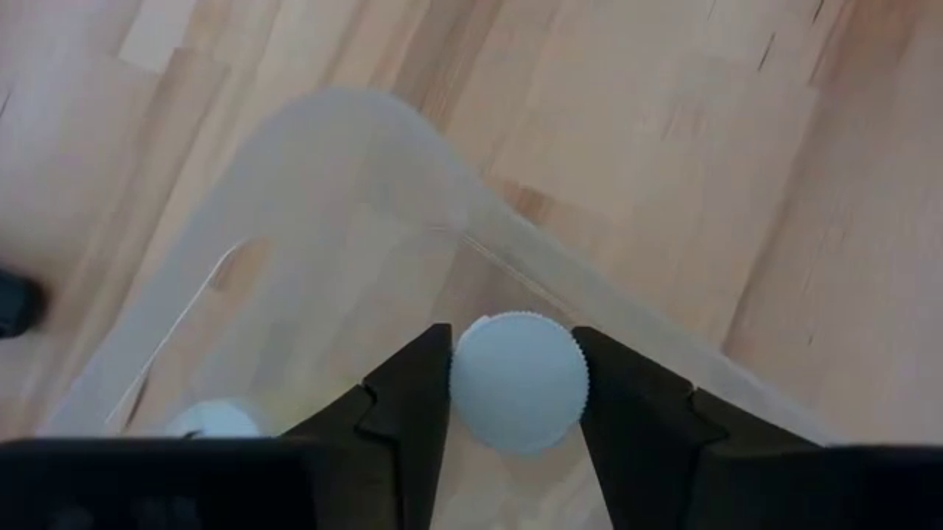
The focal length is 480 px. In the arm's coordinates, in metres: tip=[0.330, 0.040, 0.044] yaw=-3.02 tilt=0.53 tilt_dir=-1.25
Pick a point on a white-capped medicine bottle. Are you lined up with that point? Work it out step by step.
White-capped medicine bottle: at (514, 384)
Spot straight below the gripper: (519, 352)
Error right in the picture: about 0.000 m
Error up in the picture: about -0.006 m
Picture right, in the arm's axes = (cos(yaw), sin(yaw)) = (cos(-3.02), sin(-3.02)) = (-0.993, -0.121)
Picture up, in the arm's axes = (-sin(yaw), cos(yaw)) = (0.121, -0.993)
Move = error right * picture right + error up * picture up = 0.000 * (-0.993, -0.121) + (-0.006) * (0.121, -0.993) = (-0.001, 0.006) m
Target = tip + move = (0.330, 0.040) + (-0.001, 0.006) = (0.329, 0.046) m
Length of the move = sqrt((-0.001)^2 + 0.006^2) = 0.006 m
Lined up (within 0.02 m)? 0.006 < 0.02, so yes
